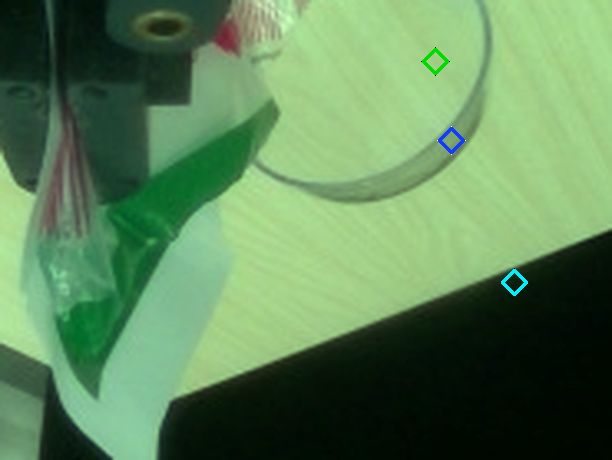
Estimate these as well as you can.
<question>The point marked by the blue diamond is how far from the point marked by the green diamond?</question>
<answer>0.221 metres</answer>
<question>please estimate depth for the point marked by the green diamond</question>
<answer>0.409 metres</answer>
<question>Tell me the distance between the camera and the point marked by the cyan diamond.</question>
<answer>1.052 metres</answer>
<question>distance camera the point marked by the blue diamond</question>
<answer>0.201 metres</answer>
